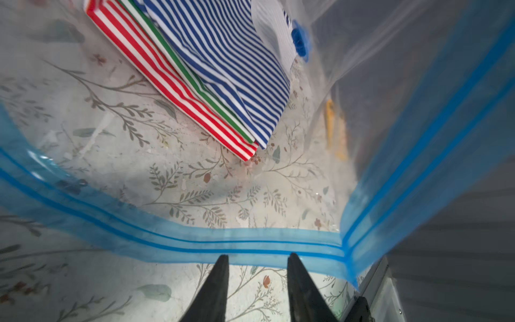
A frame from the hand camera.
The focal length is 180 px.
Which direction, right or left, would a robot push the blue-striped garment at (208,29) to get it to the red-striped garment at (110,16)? left
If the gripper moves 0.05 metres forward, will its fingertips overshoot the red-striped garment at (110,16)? Nope
